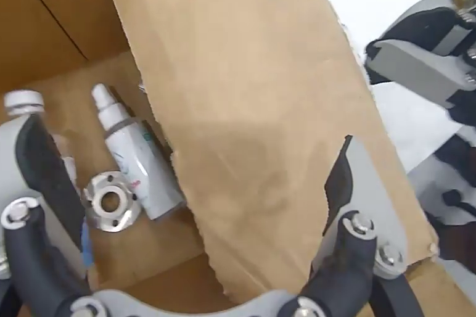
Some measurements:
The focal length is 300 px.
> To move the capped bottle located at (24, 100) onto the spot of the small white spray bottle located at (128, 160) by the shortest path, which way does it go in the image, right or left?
Right.
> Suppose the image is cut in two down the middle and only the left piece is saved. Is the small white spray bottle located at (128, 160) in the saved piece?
Yes.
